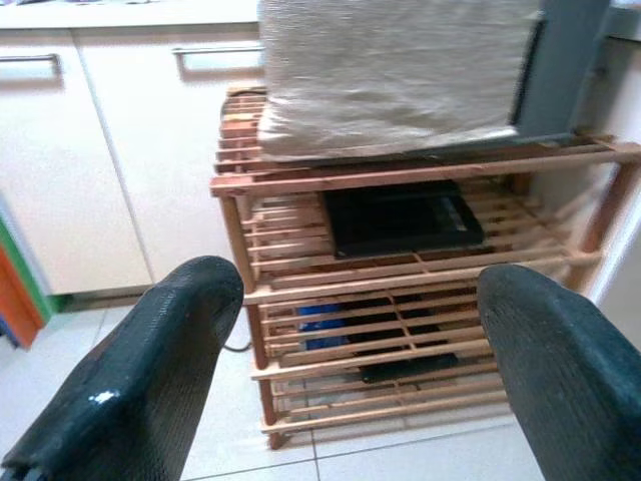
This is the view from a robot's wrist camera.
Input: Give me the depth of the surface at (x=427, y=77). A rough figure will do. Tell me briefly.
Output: Close to 45 cm.
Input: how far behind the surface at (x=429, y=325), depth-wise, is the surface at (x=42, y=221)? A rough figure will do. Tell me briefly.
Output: By about 16 cm.
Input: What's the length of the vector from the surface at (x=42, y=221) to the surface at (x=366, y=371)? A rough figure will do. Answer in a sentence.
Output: They're about 87 cm apart.
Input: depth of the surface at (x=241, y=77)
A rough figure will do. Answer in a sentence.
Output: I'd estimate 87 cm.
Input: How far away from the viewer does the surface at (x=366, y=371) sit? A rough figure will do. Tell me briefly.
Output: Close to 91 cm.
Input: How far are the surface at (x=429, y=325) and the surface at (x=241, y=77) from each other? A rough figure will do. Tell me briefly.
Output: Roughly 66 cm in a straight line.
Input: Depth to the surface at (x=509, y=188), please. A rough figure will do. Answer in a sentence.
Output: I'd estimate 89 cm.
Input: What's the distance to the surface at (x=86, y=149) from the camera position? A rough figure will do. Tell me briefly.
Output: Close to 92 cm.
